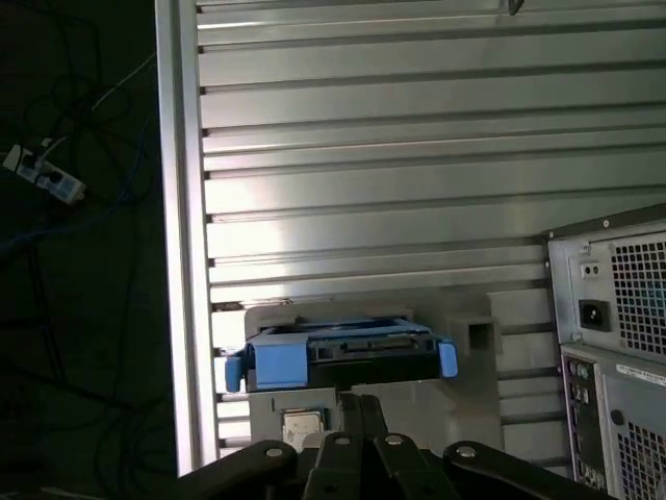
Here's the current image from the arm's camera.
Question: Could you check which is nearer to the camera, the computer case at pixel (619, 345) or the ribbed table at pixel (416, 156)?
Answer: Looks like the computer case.

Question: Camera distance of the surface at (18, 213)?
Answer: The depth is 117.7 cm.

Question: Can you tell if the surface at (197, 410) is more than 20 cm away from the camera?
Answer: yes

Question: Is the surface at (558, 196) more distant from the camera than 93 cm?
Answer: no

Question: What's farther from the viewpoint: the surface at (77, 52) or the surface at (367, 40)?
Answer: The surface at (77, 52) is further.

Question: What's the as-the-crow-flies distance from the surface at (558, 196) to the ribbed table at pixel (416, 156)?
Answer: 13.7 cm or so.

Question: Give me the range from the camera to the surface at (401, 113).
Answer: Approximately 38.1 cm.

